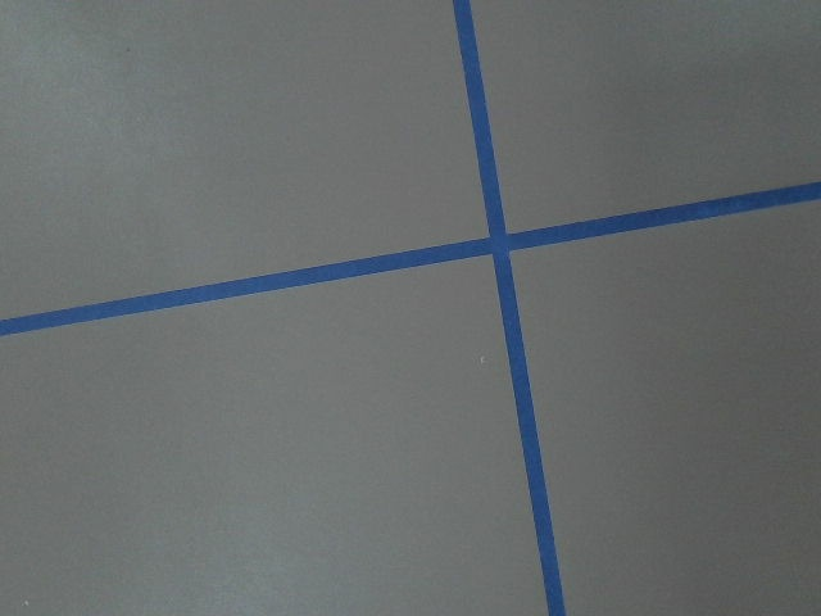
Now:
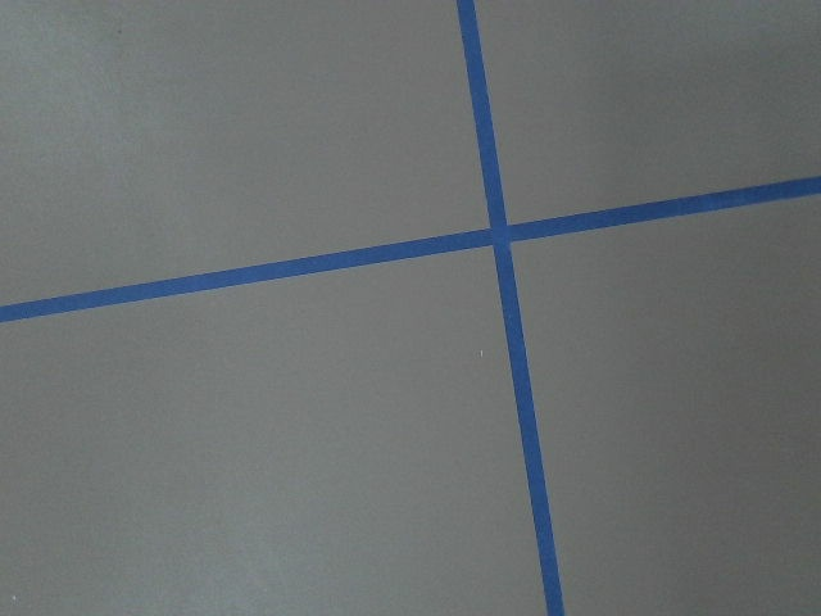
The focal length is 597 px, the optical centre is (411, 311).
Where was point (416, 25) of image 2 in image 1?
[415, 40]
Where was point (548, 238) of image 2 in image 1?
[546, 246]
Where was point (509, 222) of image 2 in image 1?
[508, 231]
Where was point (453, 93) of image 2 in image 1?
[452, 105]
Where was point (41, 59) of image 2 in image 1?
[52, 78]
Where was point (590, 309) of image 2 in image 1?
[589, 316]
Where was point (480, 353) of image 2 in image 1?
[481, 360]
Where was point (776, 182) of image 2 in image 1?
[771, 190]
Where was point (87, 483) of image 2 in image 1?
[98, 489]
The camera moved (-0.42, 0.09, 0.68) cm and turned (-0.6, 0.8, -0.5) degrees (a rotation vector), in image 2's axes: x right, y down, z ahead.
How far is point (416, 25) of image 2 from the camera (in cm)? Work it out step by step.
Same point in image 1: (415, 40)
Lens distortion: small
With the camera's turn undone = (415, 40) rotated by (0.6, -0.8, 0.5) degrees = (409, 32)
Parallax in x = 409 - 416 = -7 px, too small to triangulate
Estimated depth ≈ 34.8 cm
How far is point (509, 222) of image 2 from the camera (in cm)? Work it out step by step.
Same point in image 1: (508, 231)
Lens distortion: small
With the camera's turn undone = (508, 231) rotated by (0.6, -0.8, 0.5) degrees = (500, 226)
Parallax in x = 500 - 509 = -9 px, too small to triangulate
Estimated depth ≈ 34.9 cm
